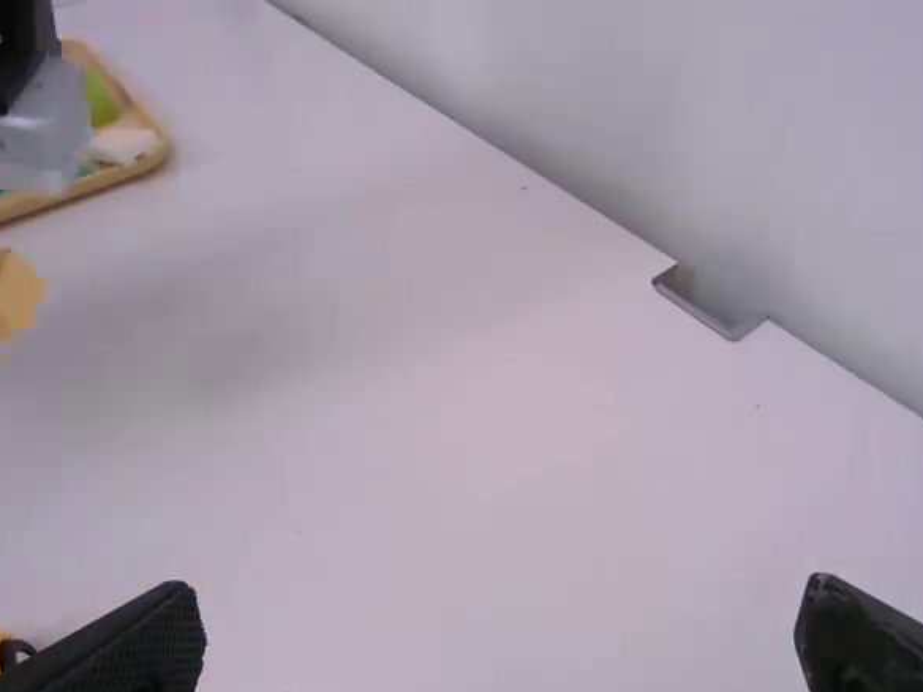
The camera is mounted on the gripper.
[INFO] the held yellow block offset from fingertips along pointing direction: 15.8 centimetres
[INFO] required lateral move for the held yellow block: Left
